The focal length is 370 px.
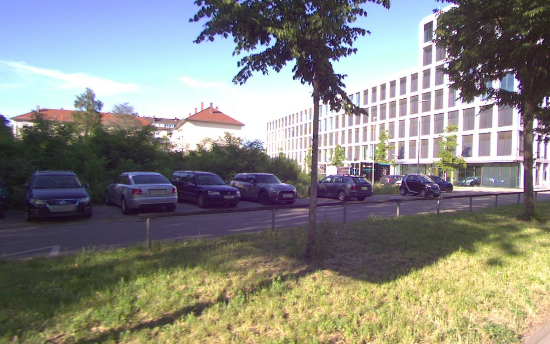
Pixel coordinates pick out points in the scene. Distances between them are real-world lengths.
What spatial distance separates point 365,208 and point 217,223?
304 inches

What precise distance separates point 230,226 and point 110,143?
15.3 meters

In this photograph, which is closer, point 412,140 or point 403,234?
point 403,234

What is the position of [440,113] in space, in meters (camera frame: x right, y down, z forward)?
(24.68, -8.36, 53.60)

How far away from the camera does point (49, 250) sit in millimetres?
7612

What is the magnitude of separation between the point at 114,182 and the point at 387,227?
11.5m

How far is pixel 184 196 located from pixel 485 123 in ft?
139

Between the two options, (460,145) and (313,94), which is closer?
(313,94)

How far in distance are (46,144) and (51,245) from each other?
1408cm

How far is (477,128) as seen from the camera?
45990mm

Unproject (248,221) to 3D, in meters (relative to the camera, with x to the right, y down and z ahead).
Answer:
(-0.83, 1.55, 12.02)

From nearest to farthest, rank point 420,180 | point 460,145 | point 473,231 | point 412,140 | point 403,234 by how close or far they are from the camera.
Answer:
1. point 403,234
2. point 473,231
3. point 420,180
4. point 460,145
5. point 412,140

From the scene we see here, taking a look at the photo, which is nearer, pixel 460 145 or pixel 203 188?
pixel 203 188

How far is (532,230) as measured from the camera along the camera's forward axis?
352 inches

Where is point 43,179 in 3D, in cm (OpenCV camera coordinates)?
(-777, 26, 1322)

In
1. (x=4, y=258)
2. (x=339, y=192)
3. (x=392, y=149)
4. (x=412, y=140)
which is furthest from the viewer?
(x=392, y=149)

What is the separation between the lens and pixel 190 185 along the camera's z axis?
54.6 feet

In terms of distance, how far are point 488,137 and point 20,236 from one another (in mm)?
48707

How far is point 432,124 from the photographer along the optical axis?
2103 inches

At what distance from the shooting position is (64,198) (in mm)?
12016

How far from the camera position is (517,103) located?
1346 cm

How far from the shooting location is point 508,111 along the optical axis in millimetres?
42179

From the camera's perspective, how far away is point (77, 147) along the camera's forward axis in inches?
1010
